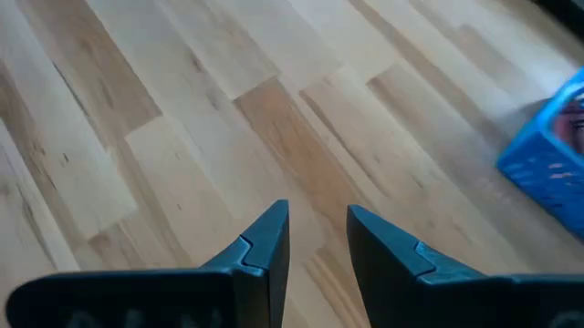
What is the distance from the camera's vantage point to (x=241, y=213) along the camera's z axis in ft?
0.617

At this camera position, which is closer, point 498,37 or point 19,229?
point 19,229

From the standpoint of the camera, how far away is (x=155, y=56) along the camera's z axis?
221 mm

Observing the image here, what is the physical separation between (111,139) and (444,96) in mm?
243

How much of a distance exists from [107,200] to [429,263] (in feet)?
0.629

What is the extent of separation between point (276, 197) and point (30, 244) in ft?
0.487

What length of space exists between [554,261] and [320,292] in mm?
155

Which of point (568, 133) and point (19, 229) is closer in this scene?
point (19, 229)

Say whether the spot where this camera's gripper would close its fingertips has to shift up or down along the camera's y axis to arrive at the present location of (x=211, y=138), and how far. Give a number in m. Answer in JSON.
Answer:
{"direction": "up", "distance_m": 0.035}

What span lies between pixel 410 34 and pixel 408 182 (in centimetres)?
12.8

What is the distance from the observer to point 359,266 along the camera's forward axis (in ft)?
0.299

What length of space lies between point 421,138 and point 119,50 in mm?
233

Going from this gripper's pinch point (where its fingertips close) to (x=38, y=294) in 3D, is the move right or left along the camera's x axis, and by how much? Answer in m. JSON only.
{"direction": "left", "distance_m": 0.042}

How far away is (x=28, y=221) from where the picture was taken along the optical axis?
17.7 cm

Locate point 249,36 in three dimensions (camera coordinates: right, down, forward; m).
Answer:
(-0.038, -0.100, 0.232)

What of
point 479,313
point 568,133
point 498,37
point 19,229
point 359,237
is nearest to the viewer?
point 479,313

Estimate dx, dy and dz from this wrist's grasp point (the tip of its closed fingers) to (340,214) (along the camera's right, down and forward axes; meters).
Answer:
(0.017, 0.015, 0.083)

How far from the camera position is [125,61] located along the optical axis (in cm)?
21.7

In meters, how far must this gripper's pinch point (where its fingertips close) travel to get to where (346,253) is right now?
0.087

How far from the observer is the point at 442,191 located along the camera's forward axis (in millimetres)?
202

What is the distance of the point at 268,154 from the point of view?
202mm

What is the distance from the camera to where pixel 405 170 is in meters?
0.205

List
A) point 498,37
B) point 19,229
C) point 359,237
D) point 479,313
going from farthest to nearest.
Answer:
point 498,37, point 19,229, point 359,237, point 479,313

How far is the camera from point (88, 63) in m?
0.215

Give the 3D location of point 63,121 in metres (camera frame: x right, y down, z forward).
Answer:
(-0.160, -0.028, 0.199)

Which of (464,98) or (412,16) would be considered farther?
(412,16)

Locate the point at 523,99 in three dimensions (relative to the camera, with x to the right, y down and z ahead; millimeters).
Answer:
(177, -50, 230)
